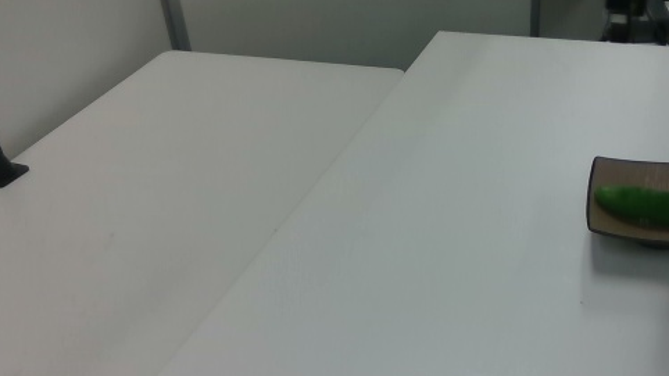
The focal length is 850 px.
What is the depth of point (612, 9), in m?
0.93
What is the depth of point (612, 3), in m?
0.93
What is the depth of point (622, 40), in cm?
96.2
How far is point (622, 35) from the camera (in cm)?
95.7
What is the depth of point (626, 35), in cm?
96.2
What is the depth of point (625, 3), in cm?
91.8
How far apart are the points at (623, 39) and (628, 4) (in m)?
0.05
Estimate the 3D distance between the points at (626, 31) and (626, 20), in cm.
1.3
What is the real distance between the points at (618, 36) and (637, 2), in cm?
9.9
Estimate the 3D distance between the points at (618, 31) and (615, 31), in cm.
0.3
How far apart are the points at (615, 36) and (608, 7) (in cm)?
4.4
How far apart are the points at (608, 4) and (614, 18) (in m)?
0.03
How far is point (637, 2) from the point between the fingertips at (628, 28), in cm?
4.7
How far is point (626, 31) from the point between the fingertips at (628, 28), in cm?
5.2
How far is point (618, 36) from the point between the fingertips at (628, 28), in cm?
5.6
